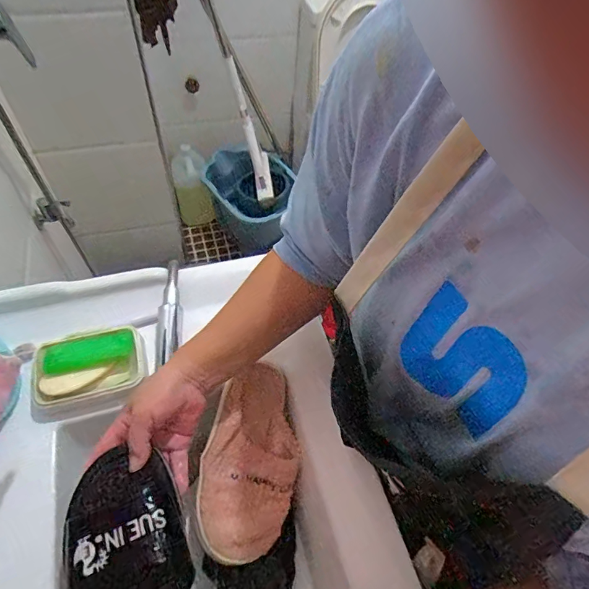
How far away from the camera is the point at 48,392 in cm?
47.5

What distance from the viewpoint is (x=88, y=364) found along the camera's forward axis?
502mm

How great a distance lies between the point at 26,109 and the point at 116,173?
1.463 feet

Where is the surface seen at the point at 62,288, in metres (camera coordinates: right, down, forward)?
(-0.299, -0.008, 0.539)

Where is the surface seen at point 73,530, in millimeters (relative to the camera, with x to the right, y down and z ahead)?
(-202, 215, 380)

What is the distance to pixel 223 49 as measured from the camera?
119.3 centimetres

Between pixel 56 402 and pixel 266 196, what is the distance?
102.9 cm

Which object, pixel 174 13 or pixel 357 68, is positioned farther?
pixel 174 13

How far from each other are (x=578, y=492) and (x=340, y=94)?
0.832ft

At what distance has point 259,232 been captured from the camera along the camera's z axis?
170.5 cm

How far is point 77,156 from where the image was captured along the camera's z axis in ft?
3.639

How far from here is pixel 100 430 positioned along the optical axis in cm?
50.7

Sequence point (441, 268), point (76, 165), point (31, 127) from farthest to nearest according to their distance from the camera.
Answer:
1. point (76, 165)
2. point (31, 127)
3. point (441, 268)

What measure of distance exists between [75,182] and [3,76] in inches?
18.16

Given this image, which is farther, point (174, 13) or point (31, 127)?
point (174, 13)

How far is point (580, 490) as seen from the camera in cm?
18.4

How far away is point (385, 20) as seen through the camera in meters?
0.237

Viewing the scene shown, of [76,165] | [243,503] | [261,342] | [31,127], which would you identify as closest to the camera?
[261,342]

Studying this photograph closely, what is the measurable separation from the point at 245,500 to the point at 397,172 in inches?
16.66

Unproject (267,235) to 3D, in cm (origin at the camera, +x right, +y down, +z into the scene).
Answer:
(-11.0, -24.7, 173.1)

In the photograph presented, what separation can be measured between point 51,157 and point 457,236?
1.126 m

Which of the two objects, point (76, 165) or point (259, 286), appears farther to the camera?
point (76, 165)

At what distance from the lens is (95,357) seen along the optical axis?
1.664ft
